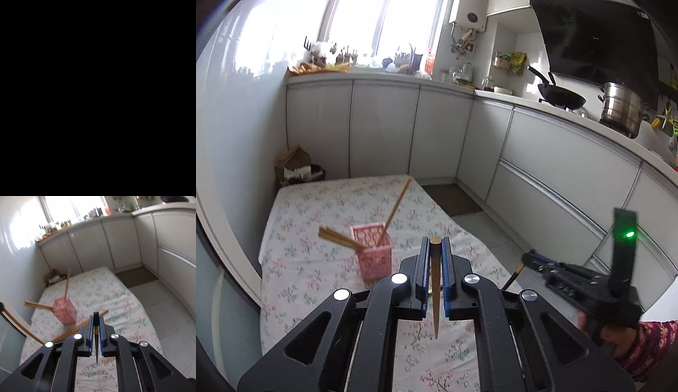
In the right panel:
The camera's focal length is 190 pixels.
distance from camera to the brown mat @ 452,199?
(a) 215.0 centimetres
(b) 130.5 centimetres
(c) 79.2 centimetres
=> (b) 130.5 centimetres
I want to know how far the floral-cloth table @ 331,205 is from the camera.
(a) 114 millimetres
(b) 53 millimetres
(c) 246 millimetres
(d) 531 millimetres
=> (d) 531 millimetres
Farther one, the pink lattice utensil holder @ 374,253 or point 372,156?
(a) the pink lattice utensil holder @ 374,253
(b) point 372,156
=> (b) point 372,156
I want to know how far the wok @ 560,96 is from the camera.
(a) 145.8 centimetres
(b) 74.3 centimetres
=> (b) 74.3 centimetres
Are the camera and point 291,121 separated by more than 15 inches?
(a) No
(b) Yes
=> (b) Yes
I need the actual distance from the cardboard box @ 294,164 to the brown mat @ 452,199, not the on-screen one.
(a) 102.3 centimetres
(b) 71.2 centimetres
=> (a) 102.3 centimetres
